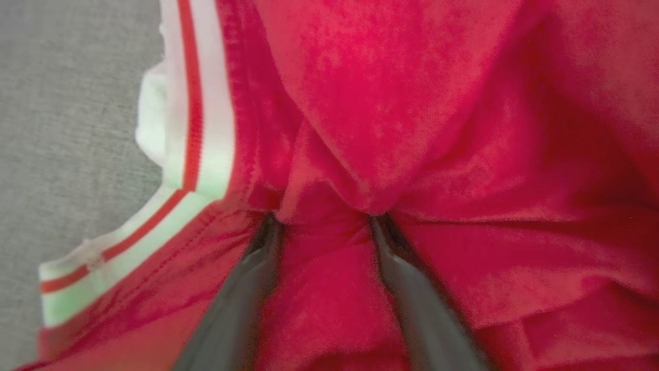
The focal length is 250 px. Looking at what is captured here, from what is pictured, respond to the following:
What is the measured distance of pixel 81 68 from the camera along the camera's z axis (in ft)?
0.299

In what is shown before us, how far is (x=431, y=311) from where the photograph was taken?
0.209 feet

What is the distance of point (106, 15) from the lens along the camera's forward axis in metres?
0.094

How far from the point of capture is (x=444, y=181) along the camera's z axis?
0.095 metres

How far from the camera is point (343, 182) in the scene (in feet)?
0.285

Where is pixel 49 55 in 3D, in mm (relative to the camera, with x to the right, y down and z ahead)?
(-106, -47, 90)

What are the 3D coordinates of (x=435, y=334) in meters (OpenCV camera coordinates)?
(0.026, 0.038, 0.061)

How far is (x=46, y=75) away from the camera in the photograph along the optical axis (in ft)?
0.293

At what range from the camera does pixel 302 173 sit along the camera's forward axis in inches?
3.32

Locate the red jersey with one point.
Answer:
(401, 102)

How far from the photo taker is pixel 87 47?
9.2 cm
